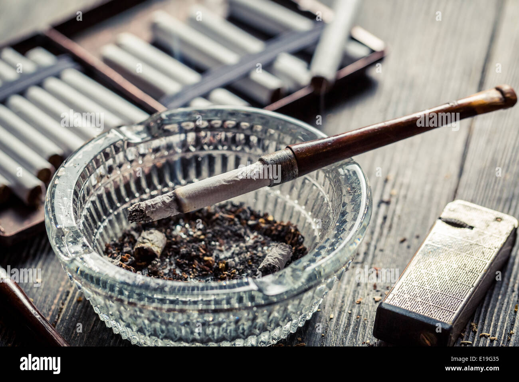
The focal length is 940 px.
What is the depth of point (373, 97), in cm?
45.1
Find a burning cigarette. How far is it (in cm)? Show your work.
Pixel: (201, 193)
Edge pixels: (128, 217), (268, 174)
Size in pixels = √((268 − 128)² + (217 − 174)²) = 146 px
Physical size ≈ 5.0 cm
Distance from the camera = focal length × physical size / size in pixels = 940 × 5.0 / 146 = 32.2 cm
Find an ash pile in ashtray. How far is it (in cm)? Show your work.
Pixel: (208, 245)
Edge pixels: (104, 252), (302, 241)
Size in pixels = √((302 − 104)² + (252 − 241)²) = 198 px
Physical size ≈ 7.3 cm
Distance from the camera = focal length × physical size / size in pixels = 940 × 7.3 / 198 = 34.7 cm
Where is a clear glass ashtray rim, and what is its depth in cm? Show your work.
Pixel: (192, 290)
Edge pixels: (52, 241), (361, 238)
Size in pixels = √((361 − 52)² + (241 − 238)²) = 309 px
Physical size ≈ 9.9 cm
Distance from the camera = focal length × physical size / size in pixels = 940 × 9.9 / 309 = 30.1 cm
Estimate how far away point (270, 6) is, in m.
0.491
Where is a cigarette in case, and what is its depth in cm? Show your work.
Pixel: (212, 57)
Edge pixels: (153, 20), (279, 96)
Size in pixels = √((279 − 153)² + (96 − 20)²) = 147 px
Physical size ≈ 7.2 cm
Distance from the camera = focal length × physical size / size in pixels = 940 × 7.2 / 147 = 46.0 cm
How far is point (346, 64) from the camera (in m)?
0.460
